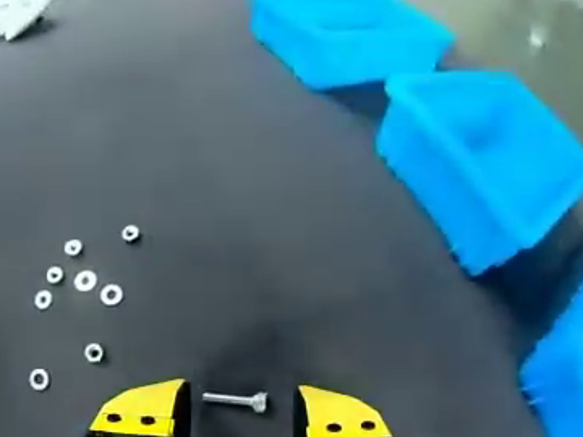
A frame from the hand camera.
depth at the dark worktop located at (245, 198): 7 inches
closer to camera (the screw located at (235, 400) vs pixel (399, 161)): The screw located at (235, 400)
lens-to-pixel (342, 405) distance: 3 inches
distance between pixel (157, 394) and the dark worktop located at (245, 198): 5 inches
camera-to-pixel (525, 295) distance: 7 inches
